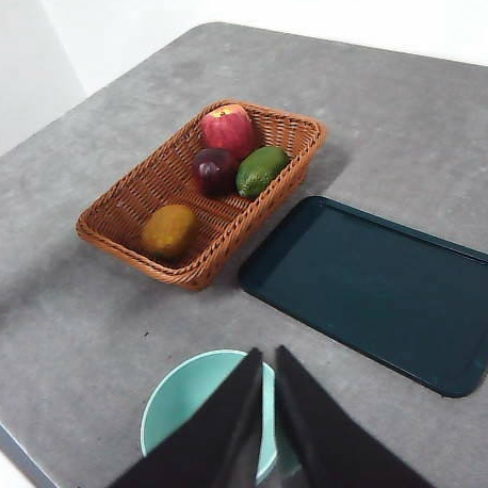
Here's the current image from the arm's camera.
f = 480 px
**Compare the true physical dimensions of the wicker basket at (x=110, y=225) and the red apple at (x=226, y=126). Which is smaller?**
The red apple

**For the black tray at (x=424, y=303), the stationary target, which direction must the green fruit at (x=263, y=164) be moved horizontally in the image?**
Right

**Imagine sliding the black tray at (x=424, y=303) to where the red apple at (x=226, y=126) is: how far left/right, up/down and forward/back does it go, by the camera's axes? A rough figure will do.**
209 millimeters left, 213 millimeters up and 143 millimeters forward

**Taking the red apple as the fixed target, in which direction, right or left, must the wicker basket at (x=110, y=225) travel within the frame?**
Right

